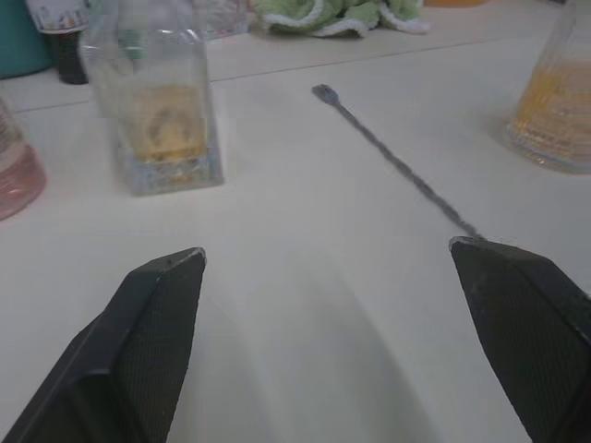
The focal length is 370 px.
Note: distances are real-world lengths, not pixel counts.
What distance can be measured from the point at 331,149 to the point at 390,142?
42 mm

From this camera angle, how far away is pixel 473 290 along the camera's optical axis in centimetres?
9.0

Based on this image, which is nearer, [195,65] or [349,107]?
[195,65]

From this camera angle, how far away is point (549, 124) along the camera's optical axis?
225 mm

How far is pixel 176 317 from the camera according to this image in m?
0.08

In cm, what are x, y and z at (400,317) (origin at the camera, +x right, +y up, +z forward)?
(4.2, -3.9, 14.5)

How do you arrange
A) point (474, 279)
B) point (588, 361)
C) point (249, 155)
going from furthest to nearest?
1. point (249, 155)
2. point (474, 279)
3. point (588, 361)

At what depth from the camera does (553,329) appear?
62mm

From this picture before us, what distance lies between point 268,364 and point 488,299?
7.9 centimetres

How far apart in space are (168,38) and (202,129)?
0.151 ft

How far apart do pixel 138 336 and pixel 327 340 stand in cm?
8.9

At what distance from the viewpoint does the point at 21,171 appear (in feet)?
0.60

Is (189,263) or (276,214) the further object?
(276,214)

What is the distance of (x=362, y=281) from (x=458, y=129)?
0.532 feet

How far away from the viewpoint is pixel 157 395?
0.07m

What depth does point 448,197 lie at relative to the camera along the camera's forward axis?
0.661 ft

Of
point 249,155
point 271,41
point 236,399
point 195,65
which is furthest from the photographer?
point 271,41

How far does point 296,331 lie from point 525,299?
0.286 feet

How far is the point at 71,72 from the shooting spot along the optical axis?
29.1cm

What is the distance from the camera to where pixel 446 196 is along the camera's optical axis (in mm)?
202

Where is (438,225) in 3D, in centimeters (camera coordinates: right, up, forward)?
(7.3, -0.3, 18.5)

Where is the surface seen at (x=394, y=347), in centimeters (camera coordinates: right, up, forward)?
(3.8, -4.8, 13.5)

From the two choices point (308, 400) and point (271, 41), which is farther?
point (271, 41)
